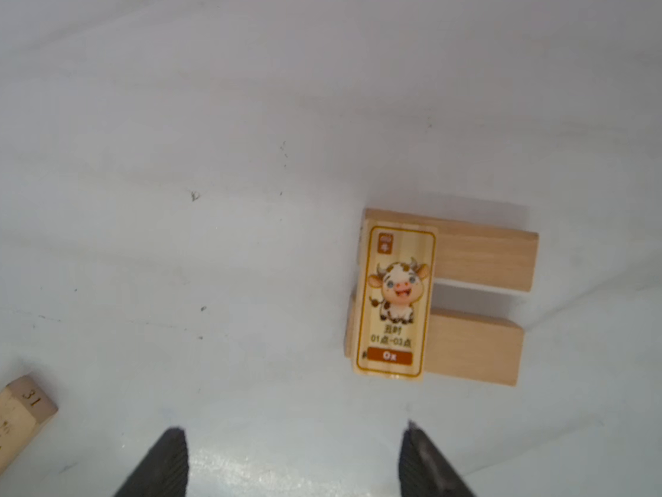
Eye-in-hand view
> Tell me how far into the scene the spot at (36,22) sits, measured from the camera. A rough figure will do. Write numbers in words.
Eighteen centimetres
> I want to know how far the spot at (494,103) is from the camera. A rough figure will do. Write numbers in words.
Nineteen centimetres
> Please report the distance between the lens and the spot at (538,385). A rough figure will do. Write numbers in words.
Twenty centimetres
> Say the depth of the spot at (571,274). A rough figure will do. Write numbers in words.
Twenty centimetres
> What is the Euclidean distance between the spot at (477,379) and the spot at (494,103)? A rough figure will do. Write numbers in words.
Twelve centimetres
> For the log: distance between the spot at (75,476) and the spot at (538,385)? A rough figure will do. Write numbers in words.
Twenty-three centimetres
